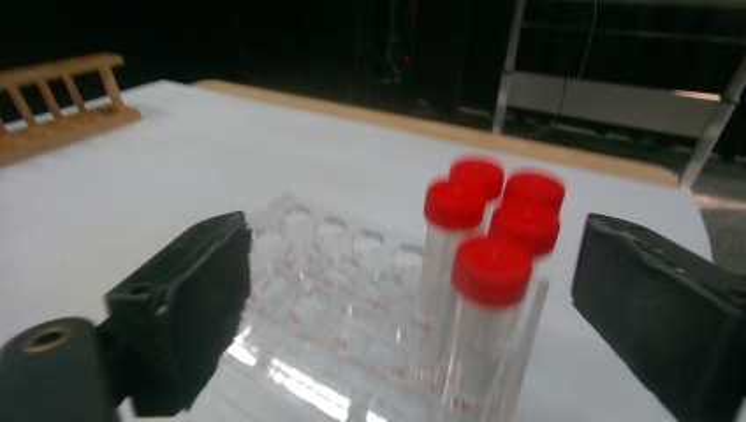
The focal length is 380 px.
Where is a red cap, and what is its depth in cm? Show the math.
Location: (490, 276)
Endpoints: (453, 272), (530, 272)
Apparent size = 530 - 453 = 77 px
Physical size ≈ 2.1 cm
Distance from the camera = focal length * physical size / apparent size = 380 * 2.1 / 77 = 10.4 cm
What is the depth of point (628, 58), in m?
1.66
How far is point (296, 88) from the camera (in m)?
1.69
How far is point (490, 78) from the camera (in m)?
2.10
